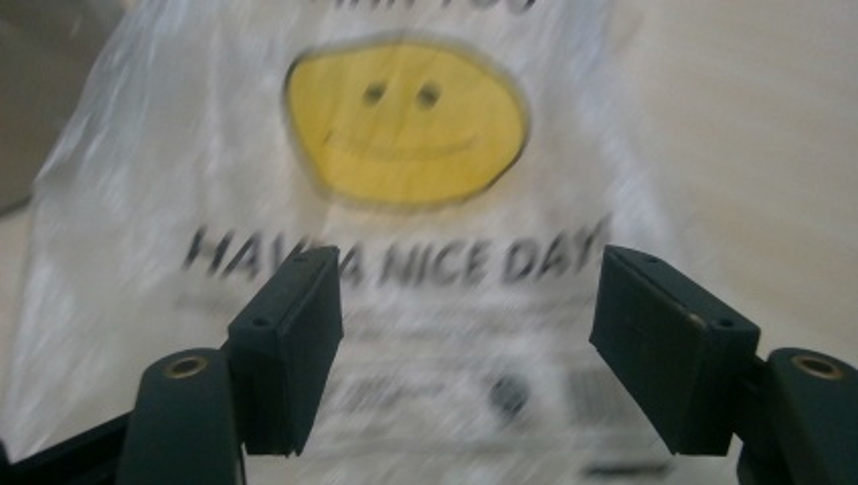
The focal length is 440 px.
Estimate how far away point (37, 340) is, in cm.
13.6
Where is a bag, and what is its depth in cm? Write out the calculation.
Location: (405, 203)
Edge pixels: (35, 241), (687, 241)
Size in pixels = 687 − 35 = 652 px
Actual size ≈ 23.0 cm
Depth = focal length × actual size ÷ size in pixels = 440 × 23.0 ÷ 652 = 15.5 cm
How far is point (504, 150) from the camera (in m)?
0.172
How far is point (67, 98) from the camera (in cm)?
17.7
